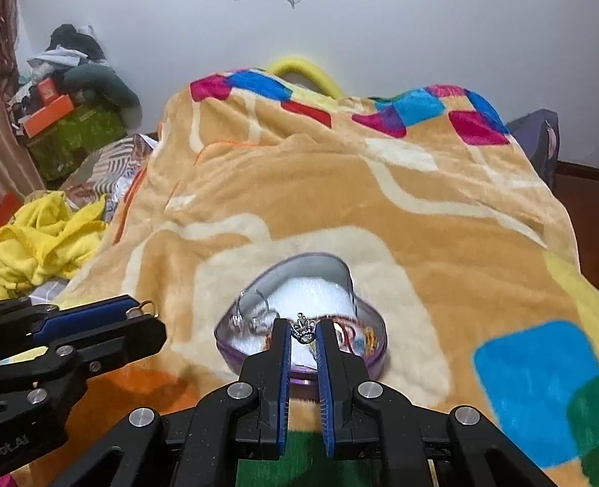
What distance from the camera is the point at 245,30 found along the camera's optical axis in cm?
116.0

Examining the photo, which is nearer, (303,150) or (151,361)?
(151,361)

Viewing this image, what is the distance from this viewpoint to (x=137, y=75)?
1365 mm

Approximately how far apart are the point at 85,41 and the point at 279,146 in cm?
165.1

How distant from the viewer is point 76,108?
3.877 ft

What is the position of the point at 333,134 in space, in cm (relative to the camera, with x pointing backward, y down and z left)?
(-50.2, -18.1, -5.6)

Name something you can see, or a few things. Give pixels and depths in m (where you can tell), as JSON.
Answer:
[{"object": "purple heart-shaped tin", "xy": [376, 352], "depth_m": 0.157}, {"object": "small silver pendant", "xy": [302, 329]}, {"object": "colourful orange patchwork blanket", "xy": [409, 199], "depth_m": 0.278}]

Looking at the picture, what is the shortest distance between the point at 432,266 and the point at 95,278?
31.8cm

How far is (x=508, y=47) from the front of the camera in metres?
0.940

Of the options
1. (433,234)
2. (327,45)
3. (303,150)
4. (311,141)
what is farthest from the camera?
(327,45)

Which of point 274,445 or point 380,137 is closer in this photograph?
point 274,445

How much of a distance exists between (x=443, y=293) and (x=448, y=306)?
0.041 ft

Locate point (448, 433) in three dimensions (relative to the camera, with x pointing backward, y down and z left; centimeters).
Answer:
(-6.0, 4.6, -3.7)

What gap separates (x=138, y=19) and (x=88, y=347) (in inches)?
67.97

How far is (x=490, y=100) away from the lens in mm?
1140

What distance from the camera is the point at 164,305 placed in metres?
0.237

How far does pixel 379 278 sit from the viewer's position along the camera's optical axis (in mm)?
231

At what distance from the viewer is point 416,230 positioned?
0.845ft
